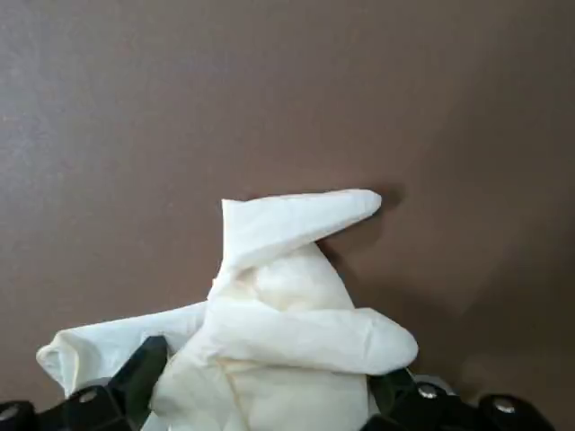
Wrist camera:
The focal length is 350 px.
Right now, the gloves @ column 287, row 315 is five centimetres from the gripper tips.
